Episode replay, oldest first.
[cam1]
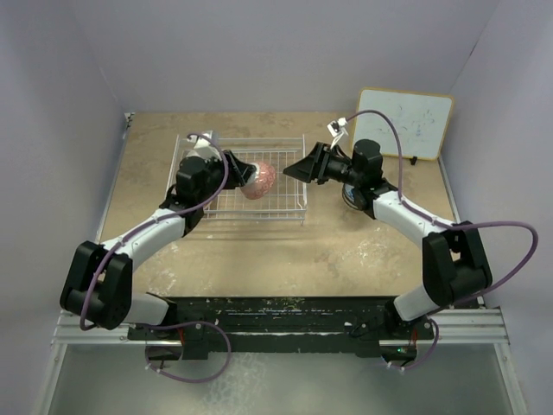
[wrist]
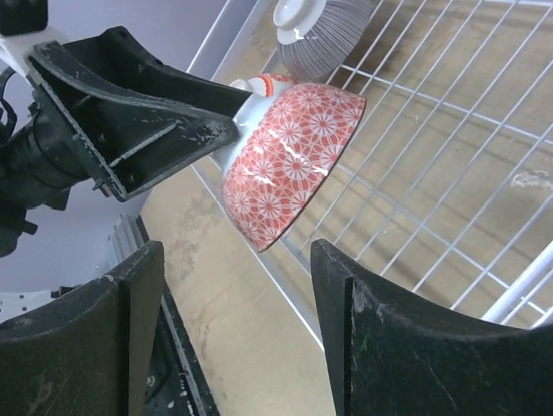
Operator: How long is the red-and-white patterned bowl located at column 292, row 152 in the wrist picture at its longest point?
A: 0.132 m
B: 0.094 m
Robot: B
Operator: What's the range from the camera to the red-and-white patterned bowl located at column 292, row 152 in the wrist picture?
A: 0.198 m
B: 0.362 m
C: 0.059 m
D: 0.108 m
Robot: A
